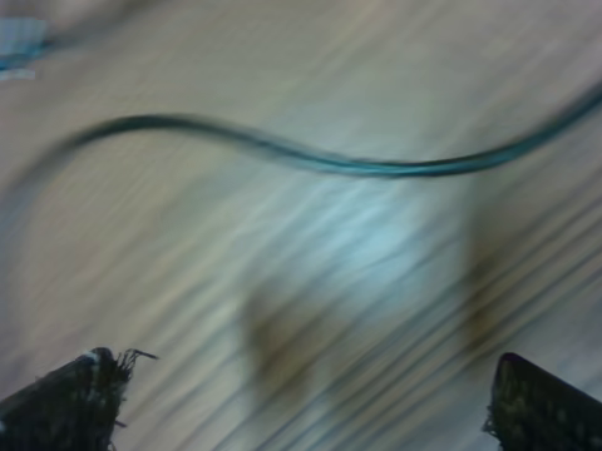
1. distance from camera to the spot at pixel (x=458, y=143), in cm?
approximately 12.7 centimeters
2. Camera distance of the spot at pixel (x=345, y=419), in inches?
approximately 5.3 inches
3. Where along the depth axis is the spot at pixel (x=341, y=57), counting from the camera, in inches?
approximately 5.5 inches
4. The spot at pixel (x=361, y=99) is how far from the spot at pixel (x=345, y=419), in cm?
approximately 10.8 centimeters
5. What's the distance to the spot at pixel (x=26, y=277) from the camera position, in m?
approximately 0.179 meters
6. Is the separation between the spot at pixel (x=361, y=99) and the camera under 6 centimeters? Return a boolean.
false
